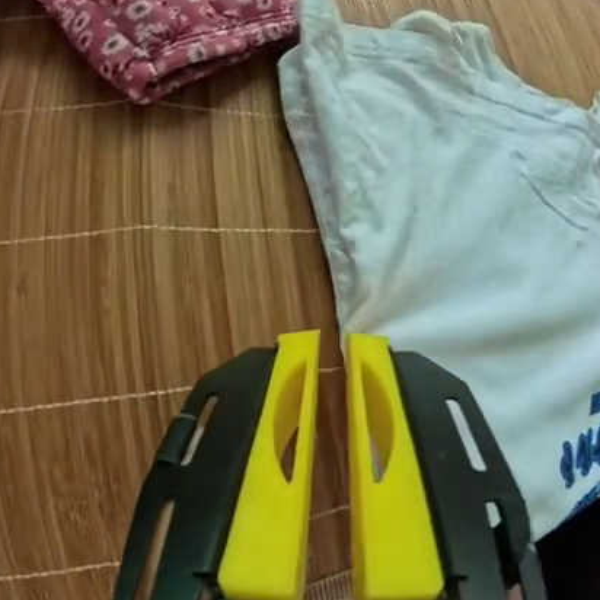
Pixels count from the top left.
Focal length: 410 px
the spot at (x=114, y=536) vs the spot at (x=308, y=227) nearer = The spot at (x=114, y=536).
measured distance the spot at (x=471, y=42) to the spot at (x=334, y=545) = 0.43 m.
the spot at (x=471, y=42) camera range = 0.33 m.
distance camera to the spot at (x=91, y=241) = 0.19 m.
deeper object, the spot at (x=334, y=545) vs the spot at (x=447, y=245) = The spot at (x=447, y=245).
